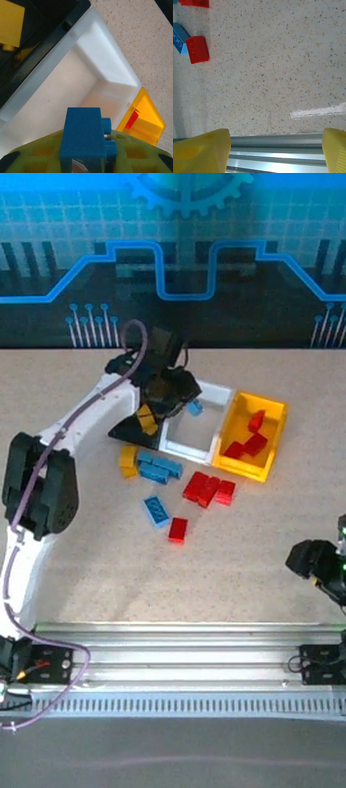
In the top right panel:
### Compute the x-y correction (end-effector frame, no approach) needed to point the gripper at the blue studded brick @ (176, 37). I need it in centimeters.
left by 19.9 centimetres, up by 0.4 centimetres

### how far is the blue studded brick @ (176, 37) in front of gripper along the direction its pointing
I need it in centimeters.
roughly 25.3 centimetres

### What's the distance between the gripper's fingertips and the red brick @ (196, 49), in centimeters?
roughly 25.3 centimetres

